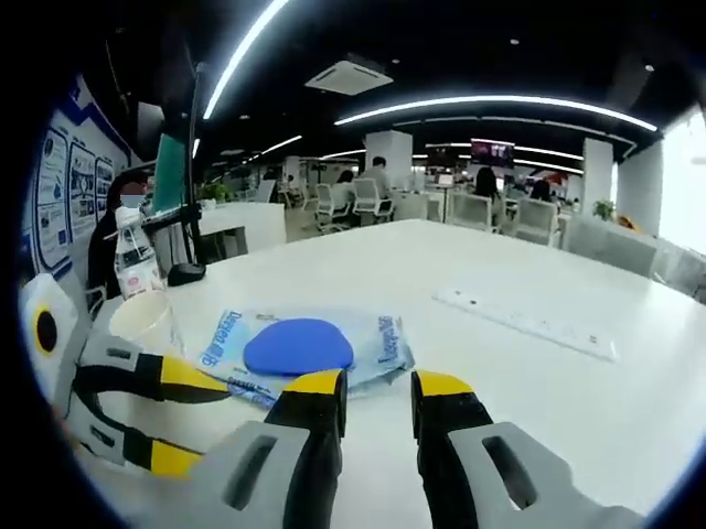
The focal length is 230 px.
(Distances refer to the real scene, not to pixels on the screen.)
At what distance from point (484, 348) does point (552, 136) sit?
5477 mm

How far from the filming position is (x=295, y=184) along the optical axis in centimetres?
452.6

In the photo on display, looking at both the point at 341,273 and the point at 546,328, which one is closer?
the point at 546,328

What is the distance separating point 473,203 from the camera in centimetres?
208.2

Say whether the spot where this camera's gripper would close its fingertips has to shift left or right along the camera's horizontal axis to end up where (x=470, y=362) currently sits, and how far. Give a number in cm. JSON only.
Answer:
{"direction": "right", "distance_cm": 8.8}

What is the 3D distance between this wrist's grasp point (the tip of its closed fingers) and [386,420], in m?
0.071

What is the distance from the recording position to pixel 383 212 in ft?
10.284

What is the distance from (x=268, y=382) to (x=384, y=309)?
18.7 centimetres

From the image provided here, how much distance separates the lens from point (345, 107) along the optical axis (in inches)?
148.81

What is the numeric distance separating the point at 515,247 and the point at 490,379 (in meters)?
0.592

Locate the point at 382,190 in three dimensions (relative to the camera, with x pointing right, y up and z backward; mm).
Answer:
(100, 1082, -3101)

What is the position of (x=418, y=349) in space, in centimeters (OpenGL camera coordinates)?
(4.7, -8.8, -24.0)

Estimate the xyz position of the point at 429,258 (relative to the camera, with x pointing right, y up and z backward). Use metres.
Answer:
(0.126, 0.023, -0.529)

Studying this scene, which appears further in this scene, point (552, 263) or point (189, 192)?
point (189, 192)

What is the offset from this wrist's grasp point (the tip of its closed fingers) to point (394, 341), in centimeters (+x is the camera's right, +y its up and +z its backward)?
(0.7, -1.2, -8.2)

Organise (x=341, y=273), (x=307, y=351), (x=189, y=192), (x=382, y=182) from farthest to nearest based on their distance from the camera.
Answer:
(x=382, y=182) → (x=189, y=192) → (x=341, y=273) → (x=307, y=351)

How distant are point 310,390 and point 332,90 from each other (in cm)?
402.1

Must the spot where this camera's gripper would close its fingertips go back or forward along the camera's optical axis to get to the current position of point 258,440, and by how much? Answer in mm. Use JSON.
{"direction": "back", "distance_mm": 85}

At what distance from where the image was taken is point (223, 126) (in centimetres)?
370.9

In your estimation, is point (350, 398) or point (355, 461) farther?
point (350, 398)

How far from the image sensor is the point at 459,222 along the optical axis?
2.296m

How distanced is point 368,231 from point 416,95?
152.95 inches

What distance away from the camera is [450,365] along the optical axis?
0.214 m

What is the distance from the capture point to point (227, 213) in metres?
1.776

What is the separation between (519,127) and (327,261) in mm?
5301

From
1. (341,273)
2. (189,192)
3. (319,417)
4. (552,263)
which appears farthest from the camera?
(189,192)

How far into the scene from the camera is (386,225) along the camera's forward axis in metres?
0.896
